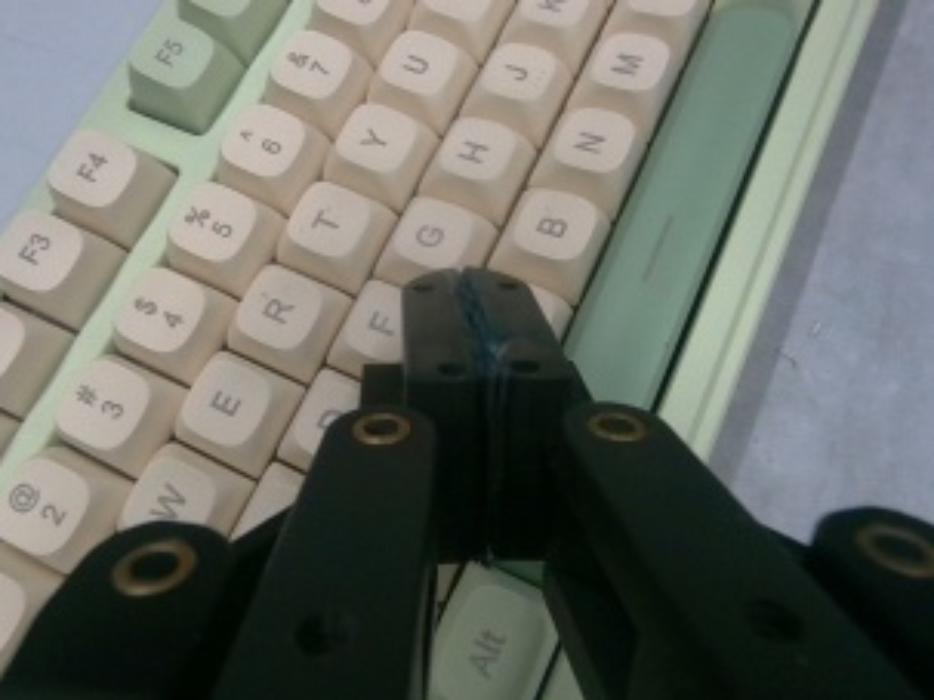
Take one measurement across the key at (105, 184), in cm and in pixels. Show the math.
Real span ~ 1.8 cm
Opposite edges: (84, 227), (125, 145)
Span in the image = sqrt((125 - 84)**2 + (227 - 145)**2) = 92 px
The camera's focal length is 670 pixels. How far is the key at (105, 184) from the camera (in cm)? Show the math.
Distance from the camera = focal length * real span / span in the image = 670 * 1.8 / 92 = 13.1 cm
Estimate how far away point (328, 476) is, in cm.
7.0
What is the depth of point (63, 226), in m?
0.12
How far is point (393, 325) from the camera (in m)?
0.12
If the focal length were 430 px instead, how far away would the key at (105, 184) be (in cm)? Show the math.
Distance from the camera = focal length * real span / span in the image = 430 * 1.8 / 92 = 8.4 cm
